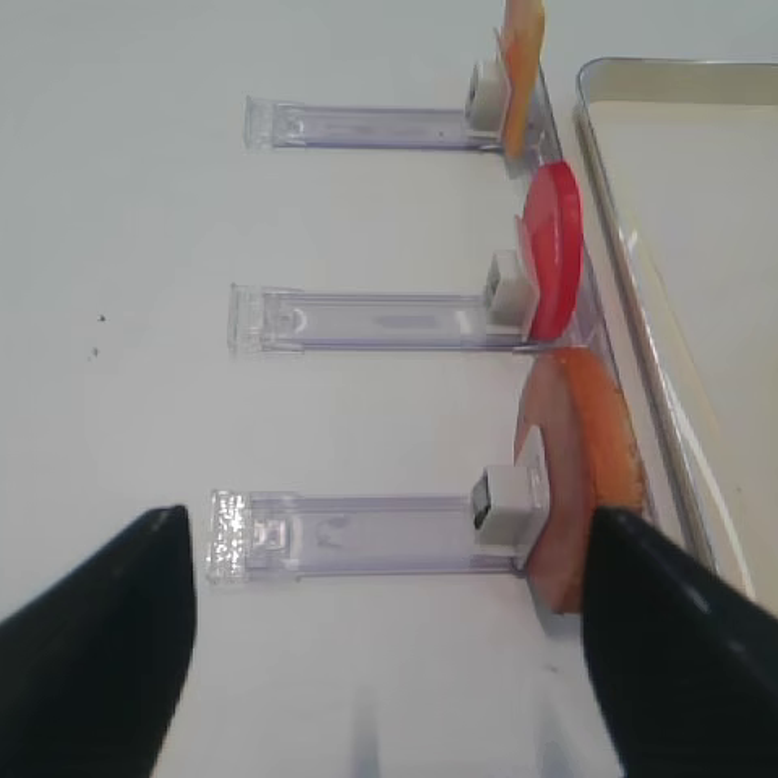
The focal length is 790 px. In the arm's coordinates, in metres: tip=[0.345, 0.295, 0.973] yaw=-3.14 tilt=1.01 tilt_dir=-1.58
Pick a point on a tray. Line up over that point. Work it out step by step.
Tray: at (626, 308)
Going straight down, the gripper lands at: (372, 773)
Gap right in the image ≈ 0.132 m
Gap up in the image ≈ 0.216 m
Image right, in the arm's axes = (cos(yaw), sin(yaw)) = (cos(-3.14), sin(-3.14)) = (-1.000, -0.002)
Image up, in the arm's axes = (-sin(yaw), cos(yaw)) = (0.002, -1.000)
Move = gap right * image right + gap up * image up = 0.132 * (-1.000, -0.002) + 0.216 * (0.002, -1.000) = (-0.132, -0.216) m
Target = tip + move = (0.345, 0.295) + (-0.132, -0.216) = (0.213, 0.079) m
Distance to move = sqrt((-0.132)^2 + (-0.216)^2) = 0.253 m
Already lined up (within 0.02 m)? 0.253 >= 0.02, so no
